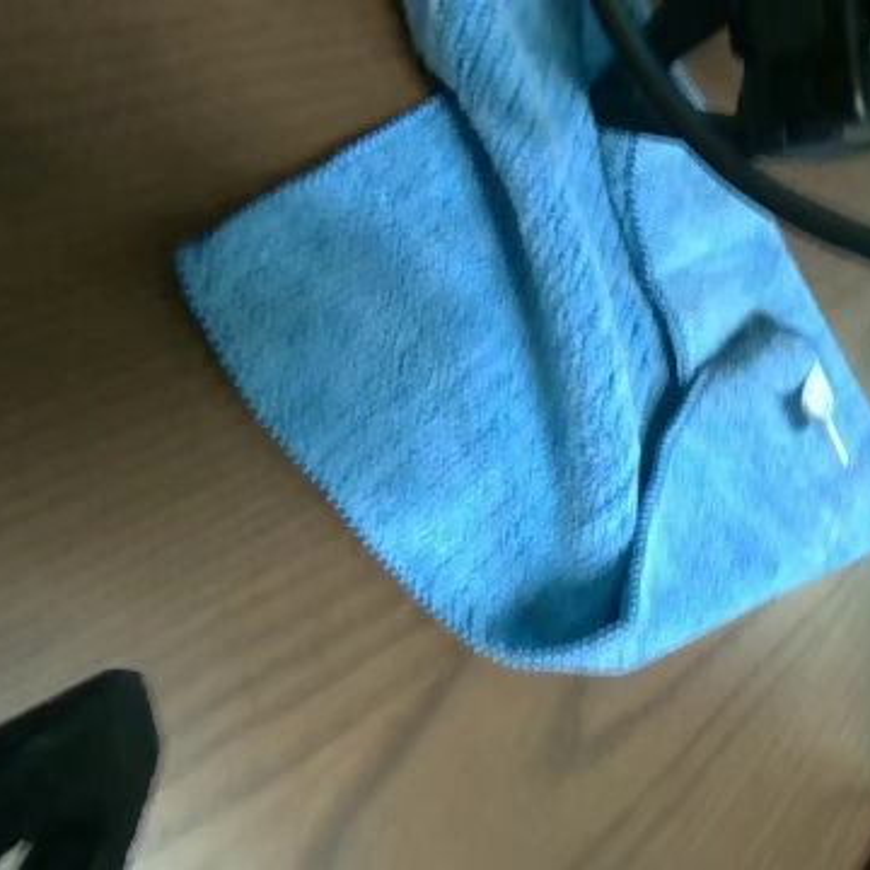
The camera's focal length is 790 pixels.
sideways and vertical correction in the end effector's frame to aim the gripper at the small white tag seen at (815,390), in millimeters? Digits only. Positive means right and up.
[+109, -39]

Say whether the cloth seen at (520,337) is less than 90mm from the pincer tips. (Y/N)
N

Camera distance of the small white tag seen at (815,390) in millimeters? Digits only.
287

